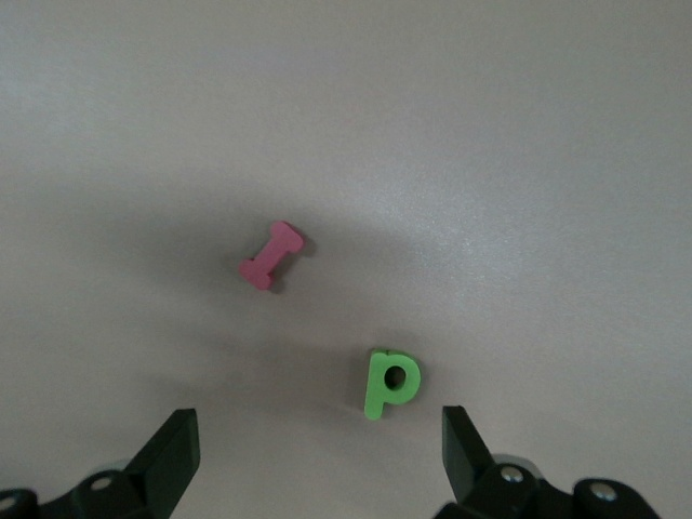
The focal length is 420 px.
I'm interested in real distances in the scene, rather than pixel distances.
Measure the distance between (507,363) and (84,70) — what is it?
24.6cm

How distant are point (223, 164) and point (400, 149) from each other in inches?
3.32

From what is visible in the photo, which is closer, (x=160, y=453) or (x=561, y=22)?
(x=160, y=453)

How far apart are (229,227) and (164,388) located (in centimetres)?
8.5

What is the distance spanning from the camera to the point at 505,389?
19.9cm

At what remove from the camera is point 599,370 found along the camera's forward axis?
19.8cm

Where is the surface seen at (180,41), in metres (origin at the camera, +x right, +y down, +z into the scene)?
(-0.080, -0.104, 0.196)

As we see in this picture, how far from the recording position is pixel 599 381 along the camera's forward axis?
7.79 inches

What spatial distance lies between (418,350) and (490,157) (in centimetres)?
9.7

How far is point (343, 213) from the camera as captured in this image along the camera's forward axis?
198 mm

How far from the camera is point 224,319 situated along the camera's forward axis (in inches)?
7.93

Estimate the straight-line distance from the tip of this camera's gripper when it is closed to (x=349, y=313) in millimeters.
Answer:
52

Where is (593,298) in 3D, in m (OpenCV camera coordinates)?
(0.116, 0.018, 0.196)

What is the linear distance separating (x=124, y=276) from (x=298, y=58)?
0.133 metres

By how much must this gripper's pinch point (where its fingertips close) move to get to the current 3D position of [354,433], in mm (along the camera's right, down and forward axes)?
(14, 24, 38)

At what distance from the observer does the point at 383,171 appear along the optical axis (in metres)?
0.197

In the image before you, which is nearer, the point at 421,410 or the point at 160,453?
the point at 160,453

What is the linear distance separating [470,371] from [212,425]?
5.05 inches

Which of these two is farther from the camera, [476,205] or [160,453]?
[476,205]

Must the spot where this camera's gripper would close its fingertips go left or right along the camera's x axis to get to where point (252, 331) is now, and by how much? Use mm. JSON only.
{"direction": "left", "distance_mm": 35}

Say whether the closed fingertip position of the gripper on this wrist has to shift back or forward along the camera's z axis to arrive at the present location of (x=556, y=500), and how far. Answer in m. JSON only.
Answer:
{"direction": "back", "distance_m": 0.063}

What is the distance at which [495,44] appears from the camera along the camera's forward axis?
0.633ft

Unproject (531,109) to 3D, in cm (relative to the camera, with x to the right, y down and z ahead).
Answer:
(8.5, -7.1, 19.4)

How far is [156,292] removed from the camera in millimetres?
202

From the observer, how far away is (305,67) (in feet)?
0.642
